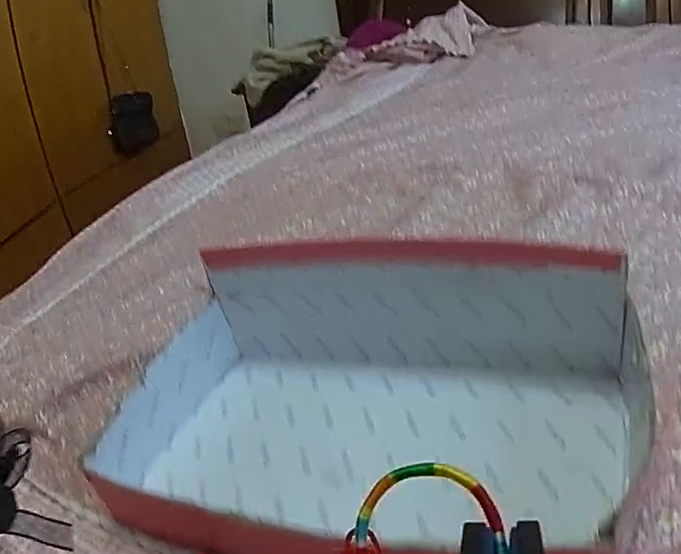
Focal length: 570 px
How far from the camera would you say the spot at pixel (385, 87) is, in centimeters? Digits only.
132.2
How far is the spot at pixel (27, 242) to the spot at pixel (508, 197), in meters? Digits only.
1.915
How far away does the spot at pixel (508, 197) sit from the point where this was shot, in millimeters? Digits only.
561
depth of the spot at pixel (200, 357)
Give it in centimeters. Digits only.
38.5
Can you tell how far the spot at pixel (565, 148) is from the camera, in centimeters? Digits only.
68.4
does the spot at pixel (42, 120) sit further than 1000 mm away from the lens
Yes
